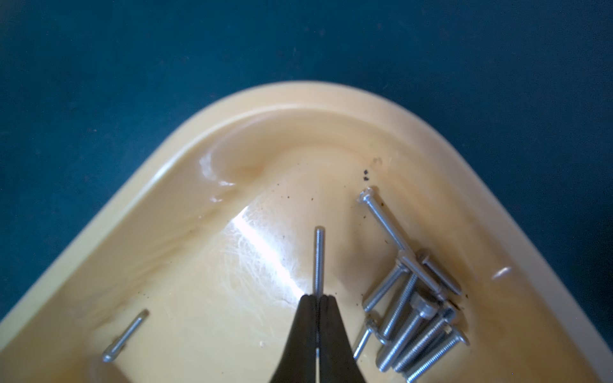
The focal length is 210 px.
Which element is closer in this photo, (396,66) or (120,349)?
(396,66)

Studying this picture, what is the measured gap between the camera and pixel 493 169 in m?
0.111

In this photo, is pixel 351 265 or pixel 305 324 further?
pixel 351 265

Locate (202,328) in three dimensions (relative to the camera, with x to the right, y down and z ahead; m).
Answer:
(-0.068, 0.082, 0.134)

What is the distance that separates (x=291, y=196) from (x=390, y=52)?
0.086 meters

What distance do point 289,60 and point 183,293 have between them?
141 mm

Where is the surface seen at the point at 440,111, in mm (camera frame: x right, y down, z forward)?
(66, -36, 110)

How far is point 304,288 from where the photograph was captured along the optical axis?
0.126m

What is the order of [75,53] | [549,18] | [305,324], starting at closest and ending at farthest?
[305,324] < [549,18] < [75,53]

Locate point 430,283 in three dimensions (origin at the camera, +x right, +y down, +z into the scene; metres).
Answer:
(0.062, 0.046, 0.112)

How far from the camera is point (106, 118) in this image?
0.409ft

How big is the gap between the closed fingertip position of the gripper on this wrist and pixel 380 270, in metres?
0.046

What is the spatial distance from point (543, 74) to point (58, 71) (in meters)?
0.260

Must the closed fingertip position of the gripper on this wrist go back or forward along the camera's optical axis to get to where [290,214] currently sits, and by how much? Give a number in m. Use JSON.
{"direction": "forward", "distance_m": 0.025}

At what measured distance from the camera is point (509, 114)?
0.108 m

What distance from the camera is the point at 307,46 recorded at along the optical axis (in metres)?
0.112

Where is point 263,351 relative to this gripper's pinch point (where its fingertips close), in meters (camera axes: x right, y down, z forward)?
(-0.030, 0.044, 0.038)

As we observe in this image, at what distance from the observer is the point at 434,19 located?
0.347 feet

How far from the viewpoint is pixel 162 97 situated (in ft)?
0.395

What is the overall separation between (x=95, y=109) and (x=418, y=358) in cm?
22.8

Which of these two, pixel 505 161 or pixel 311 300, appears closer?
pixel 311 300

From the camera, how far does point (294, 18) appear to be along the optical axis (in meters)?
0.111

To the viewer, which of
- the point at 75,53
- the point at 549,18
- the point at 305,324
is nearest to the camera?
the point at 305,324

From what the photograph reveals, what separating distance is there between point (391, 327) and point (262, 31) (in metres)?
0.165

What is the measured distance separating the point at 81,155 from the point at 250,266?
119 mm

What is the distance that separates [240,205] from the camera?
0.121 metres

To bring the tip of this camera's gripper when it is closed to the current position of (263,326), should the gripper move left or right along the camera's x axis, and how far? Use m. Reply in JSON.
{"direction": "left", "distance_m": 0.030}
